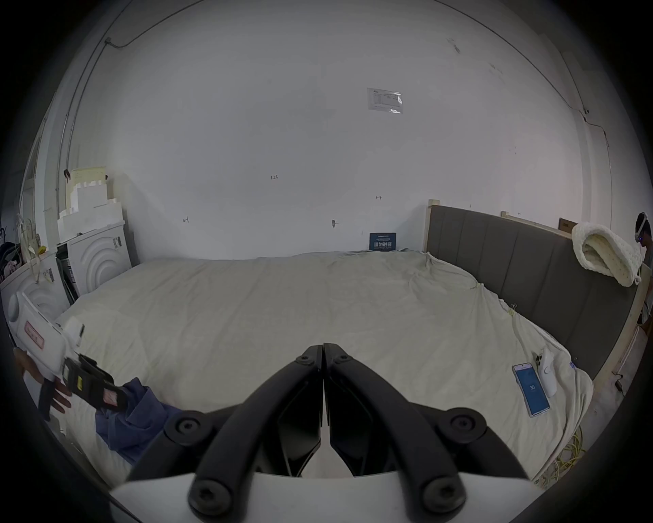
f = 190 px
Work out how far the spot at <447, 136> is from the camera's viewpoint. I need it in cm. Close to 96 centimeters.
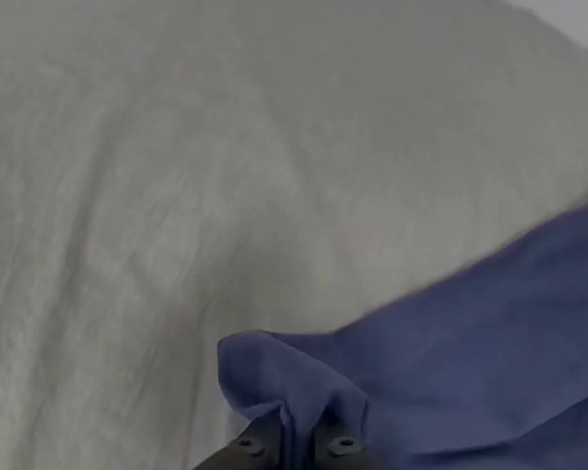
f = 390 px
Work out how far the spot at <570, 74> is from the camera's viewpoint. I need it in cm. Close to 51 centimeters.
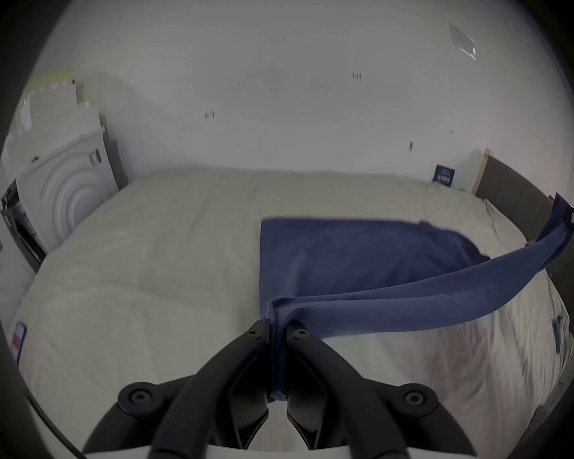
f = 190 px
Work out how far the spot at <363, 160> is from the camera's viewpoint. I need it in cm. Close to 85 centimeters.
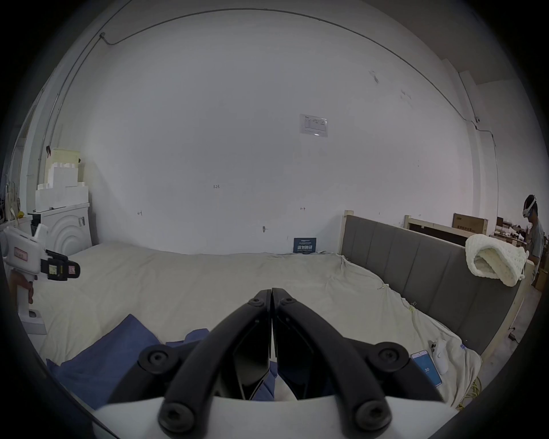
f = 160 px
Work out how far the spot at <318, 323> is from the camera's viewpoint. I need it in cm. Close to 6 centimeters.
